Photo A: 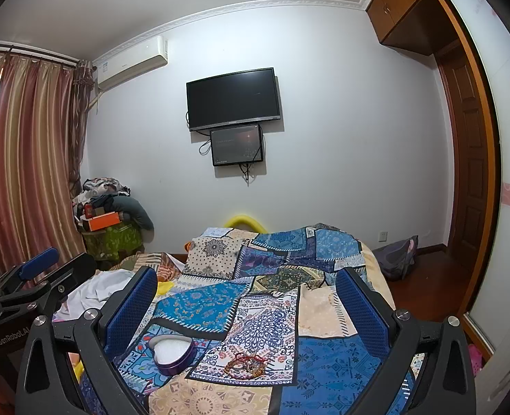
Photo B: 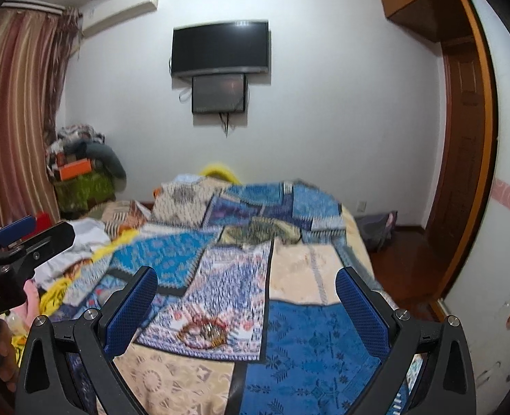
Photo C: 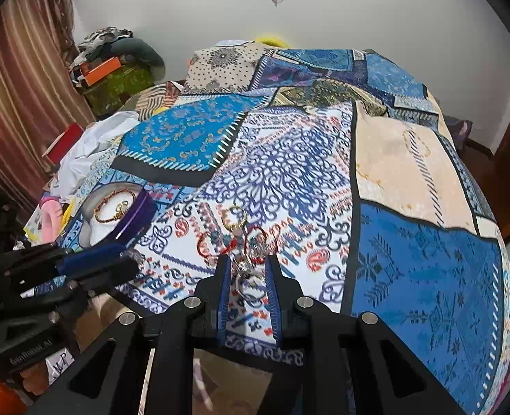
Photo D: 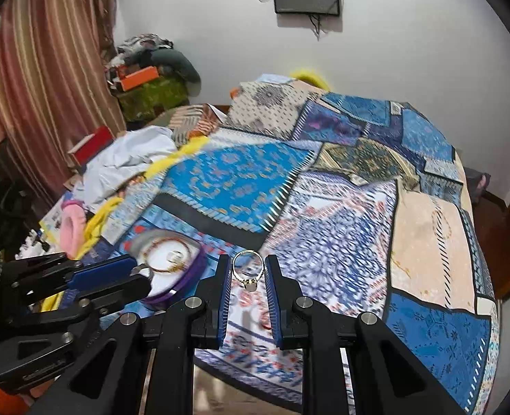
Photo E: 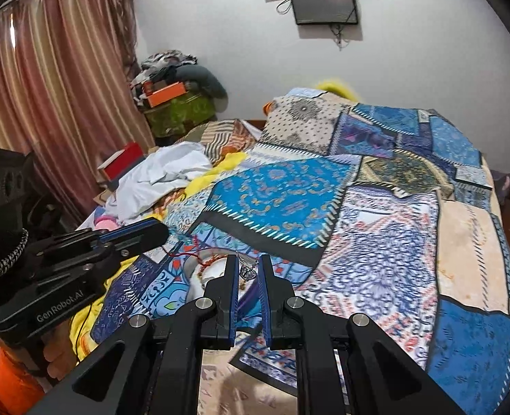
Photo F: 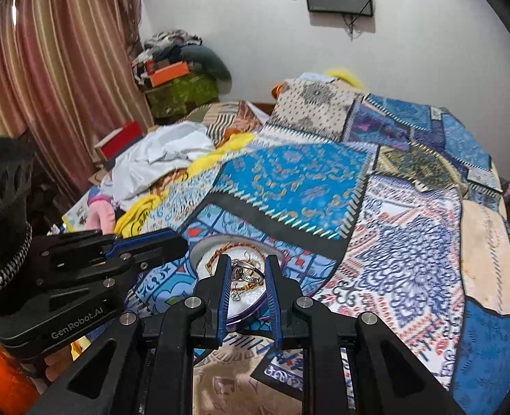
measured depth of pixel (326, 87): 0.55 metres
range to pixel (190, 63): 1.23 metres
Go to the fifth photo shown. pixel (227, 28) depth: 1.17 metres
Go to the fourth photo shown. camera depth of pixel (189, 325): 0.07 metres
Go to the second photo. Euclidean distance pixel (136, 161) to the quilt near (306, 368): 1.90 metres
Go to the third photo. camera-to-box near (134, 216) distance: 0.20 metres
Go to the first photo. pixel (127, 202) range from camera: 1.61 metres
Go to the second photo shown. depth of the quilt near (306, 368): 0.19 metres
